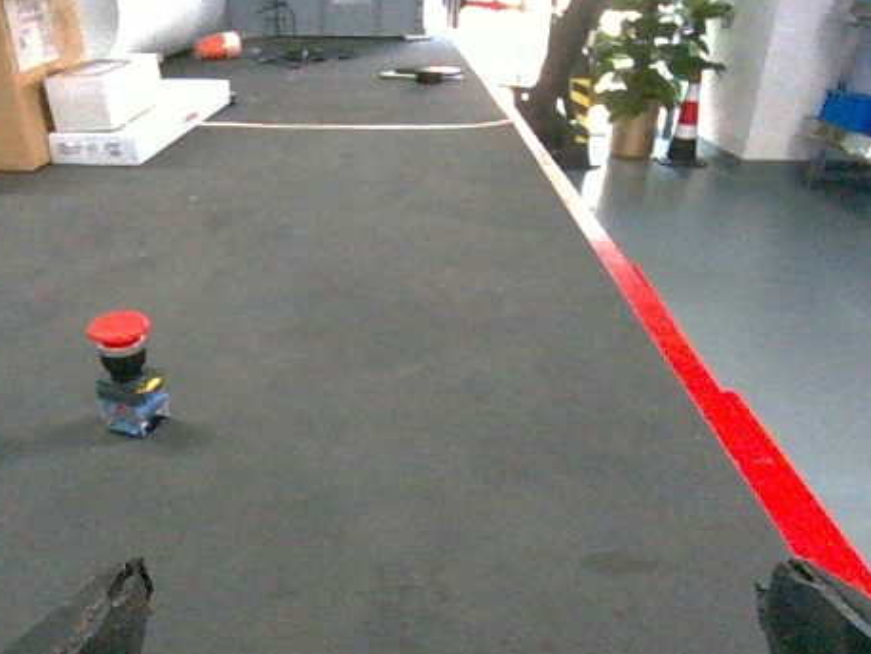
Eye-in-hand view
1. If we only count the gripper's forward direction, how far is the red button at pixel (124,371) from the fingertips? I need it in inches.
14.2 in.
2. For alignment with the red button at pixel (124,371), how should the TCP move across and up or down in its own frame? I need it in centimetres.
18.1 cm left and 15.5 cm down.
